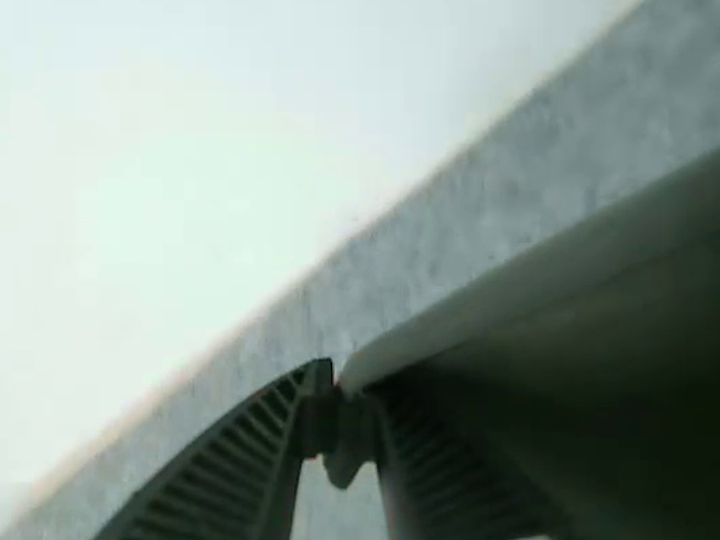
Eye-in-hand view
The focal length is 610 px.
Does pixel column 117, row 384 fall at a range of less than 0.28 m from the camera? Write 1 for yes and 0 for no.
0
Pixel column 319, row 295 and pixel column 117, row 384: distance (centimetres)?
15.1
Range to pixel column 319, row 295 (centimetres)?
34.5
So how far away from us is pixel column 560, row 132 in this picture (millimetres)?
280
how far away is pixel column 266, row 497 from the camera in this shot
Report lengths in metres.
0.090
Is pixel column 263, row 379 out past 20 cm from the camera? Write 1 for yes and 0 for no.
1
